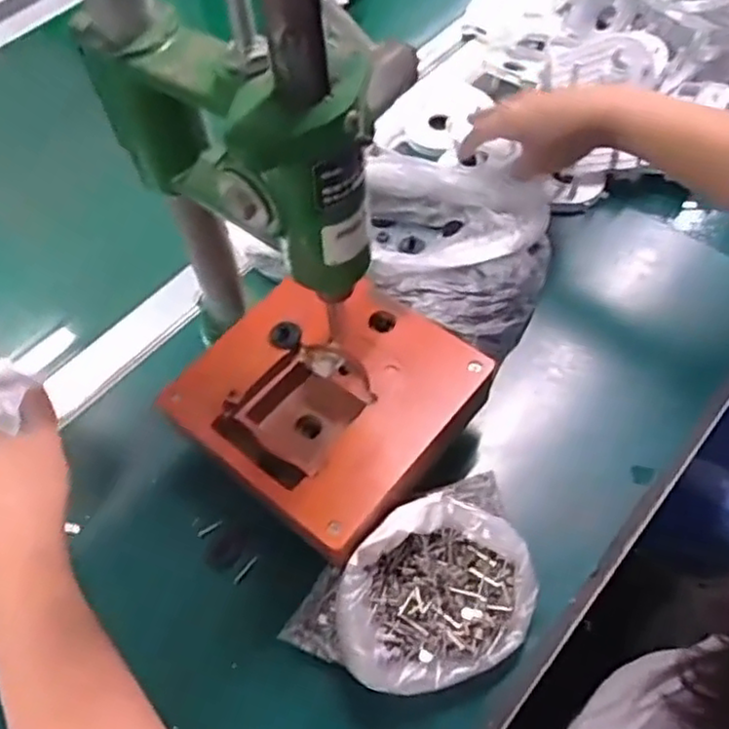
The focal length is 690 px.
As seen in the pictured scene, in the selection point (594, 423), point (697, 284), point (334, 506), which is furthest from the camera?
point (697, 284)

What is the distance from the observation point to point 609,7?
623mm

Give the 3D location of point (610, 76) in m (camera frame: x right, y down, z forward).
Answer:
(0.203, -0.237, 0.571)

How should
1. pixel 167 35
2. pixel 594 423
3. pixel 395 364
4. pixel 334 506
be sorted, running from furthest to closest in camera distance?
pixel 594 423 > pixel 395 364 > pixel 334 506 > pixel 167 35

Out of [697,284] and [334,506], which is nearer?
[334,506]

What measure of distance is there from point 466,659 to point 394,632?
0.042 meters

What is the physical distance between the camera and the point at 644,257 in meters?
0.564

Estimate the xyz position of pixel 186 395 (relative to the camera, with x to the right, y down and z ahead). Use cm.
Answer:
(-11.0, 1.9, 42.8)

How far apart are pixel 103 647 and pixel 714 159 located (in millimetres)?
435

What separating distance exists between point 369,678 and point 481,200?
1.193ft

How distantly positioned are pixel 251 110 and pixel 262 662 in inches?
12.19

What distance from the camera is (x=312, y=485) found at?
394 mm

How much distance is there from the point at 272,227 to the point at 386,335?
142 mm

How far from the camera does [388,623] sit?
15.42 inches

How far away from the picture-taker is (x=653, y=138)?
1.460 ft

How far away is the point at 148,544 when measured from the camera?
44.4 centimetres

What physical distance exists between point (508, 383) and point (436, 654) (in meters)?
0.193

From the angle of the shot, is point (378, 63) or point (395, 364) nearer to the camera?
point (378, 63)

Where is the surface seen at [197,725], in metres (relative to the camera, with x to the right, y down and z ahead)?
(-0.095, 0.206, 0.395)

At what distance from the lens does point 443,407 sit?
1.365 feet

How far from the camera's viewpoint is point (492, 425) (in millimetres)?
474

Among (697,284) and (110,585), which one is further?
(697,284)

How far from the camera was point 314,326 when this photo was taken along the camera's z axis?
442 mm
